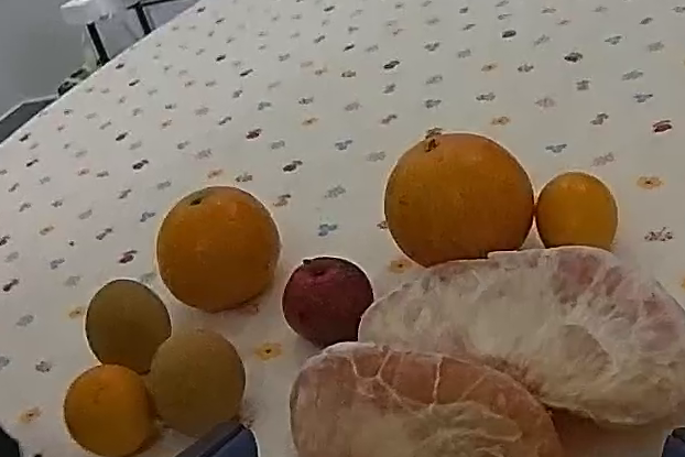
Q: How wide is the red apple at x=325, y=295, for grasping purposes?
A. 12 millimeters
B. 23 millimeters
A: B. 23 millimeters
